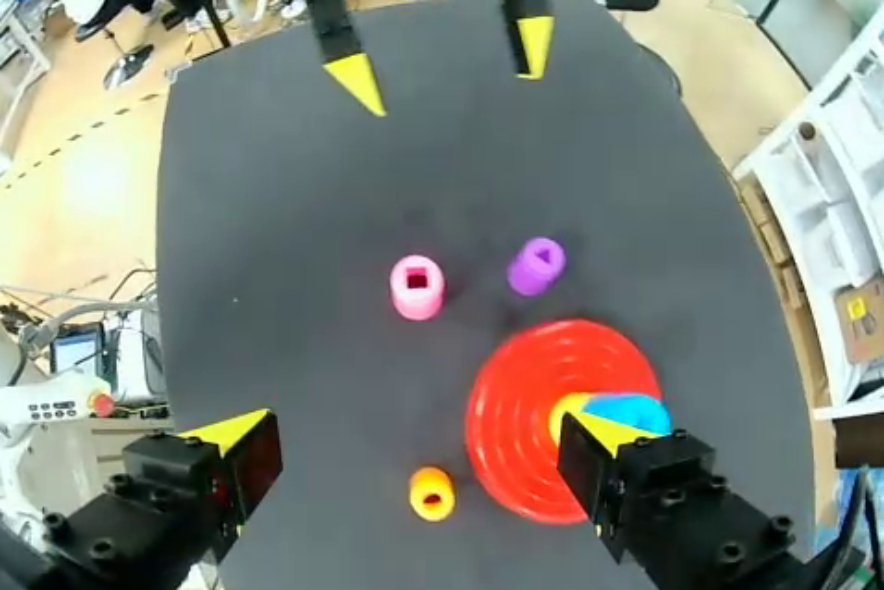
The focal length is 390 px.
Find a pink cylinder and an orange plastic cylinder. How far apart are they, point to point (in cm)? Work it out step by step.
Pink cylinder: pixel (415, 278), depth: about 29.3 cm
Orange plastic cylinder: pixel (431, 494), depth: about 24.8 cm
Gap in the image plane: about 15.4 cm
Depth gap = 29.3 - 24.8 = 4.5 cm
Straight-line distance = sqrt(gap in the image plane^2 + depth gap^2) = sqrt(15.4^2 + 4.5^2) = 16.0 cm
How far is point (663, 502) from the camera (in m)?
0.055
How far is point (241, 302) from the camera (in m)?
0.325
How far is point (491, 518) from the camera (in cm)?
27.4
